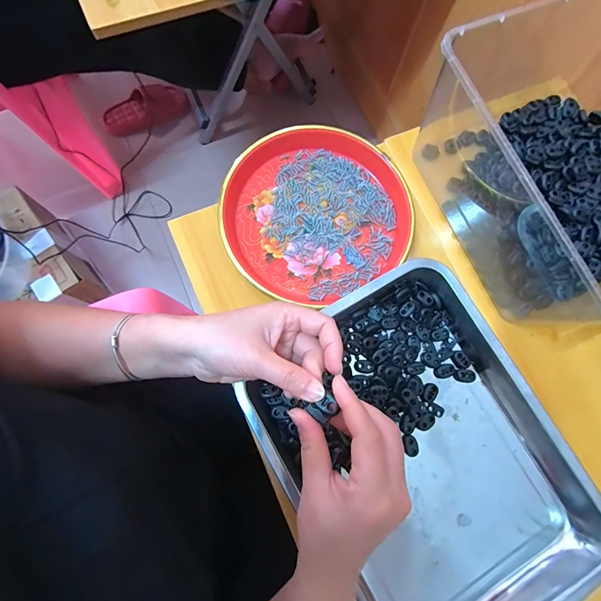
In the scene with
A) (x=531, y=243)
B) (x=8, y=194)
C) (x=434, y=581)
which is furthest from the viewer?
(x=8, y=194)

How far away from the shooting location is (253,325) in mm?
246

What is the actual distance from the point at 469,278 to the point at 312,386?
29.3 cm

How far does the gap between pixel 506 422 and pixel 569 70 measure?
541mm

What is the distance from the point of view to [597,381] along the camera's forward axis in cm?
41.2

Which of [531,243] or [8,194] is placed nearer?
[531,243]

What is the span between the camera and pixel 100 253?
85.5 cm

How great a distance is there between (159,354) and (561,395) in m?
0.46

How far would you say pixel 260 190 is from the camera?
41.6cm

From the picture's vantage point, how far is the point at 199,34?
2.471 ft

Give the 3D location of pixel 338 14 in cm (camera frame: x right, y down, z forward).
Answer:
(11.6, -87.7, 102.1)

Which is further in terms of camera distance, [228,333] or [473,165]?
[473,165]

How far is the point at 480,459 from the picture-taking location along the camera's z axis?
37.5cm

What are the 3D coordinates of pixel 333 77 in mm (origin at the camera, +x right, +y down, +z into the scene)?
(118, -800, 1194)

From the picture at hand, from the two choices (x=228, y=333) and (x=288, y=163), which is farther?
(x=288, y=163)

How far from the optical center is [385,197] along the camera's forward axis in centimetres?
42.2

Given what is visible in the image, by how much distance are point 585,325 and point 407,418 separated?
0.27m

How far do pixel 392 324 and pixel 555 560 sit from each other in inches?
11.59

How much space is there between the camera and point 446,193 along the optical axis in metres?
0.44

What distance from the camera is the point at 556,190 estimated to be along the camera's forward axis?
419mm

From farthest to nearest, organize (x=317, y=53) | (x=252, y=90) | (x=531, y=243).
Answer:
(x=317, y=53) > (x=252, y=90) > (x=531, y=243)

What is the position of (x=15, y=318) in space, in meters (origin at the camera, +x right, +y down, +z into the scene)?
(-0.239, 0.015, 0.279)

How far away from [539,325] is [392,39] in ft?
2.75
